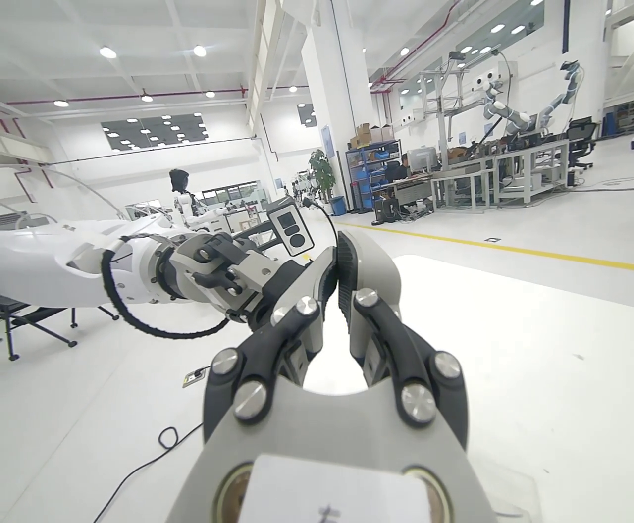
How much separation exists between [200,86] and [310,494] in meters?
8.01

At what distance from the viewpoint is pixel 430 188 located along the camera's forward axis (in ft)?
13.40

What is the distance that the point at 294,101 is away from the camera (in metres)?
6.39

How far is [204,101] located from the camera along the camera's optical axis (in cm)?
610.6

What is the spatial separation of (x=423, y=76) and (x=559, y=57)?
2.59 metres

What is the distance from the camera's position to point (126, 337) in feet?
7.08

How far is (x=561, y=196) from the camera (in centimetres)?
313.3

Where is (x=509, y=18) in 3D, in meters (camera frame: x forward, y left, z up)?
(4.502, -3.552, 4.633)

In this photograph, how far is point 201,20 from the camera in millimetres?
4219

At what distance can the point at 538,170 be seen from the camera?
3331 mm

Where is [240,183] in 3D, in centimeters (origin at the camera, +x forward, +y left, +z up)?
(660.0, 285.1, 185.3)

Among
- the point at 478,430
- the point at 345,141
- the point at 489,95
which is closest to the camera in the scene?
the point at 478,430

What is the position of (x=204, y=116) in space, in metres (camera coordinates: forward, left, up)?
(6.187, 3.694, 3.596)

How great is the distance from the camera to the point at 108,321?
2628 mm

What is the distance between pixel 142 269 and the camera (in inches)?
8.49

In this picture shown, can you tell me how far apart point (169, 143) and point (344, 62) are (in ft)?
17.09

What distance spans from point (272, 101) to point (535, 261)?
7.09 metres

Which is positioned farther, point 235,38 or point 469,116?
point 235,38

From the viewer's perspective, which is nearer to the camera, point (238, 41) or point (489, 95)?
point (489, 95)

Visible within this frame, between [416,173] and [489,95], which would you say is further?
[416,173]

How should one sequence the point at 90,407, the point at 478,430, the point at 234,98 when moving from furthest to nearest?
the point at 234,98 → the point at 90,407 → the point at 478,430

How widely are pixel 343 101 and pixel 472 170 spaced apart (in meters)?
2.58

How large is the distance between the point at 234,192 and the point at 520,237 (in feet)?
21.75
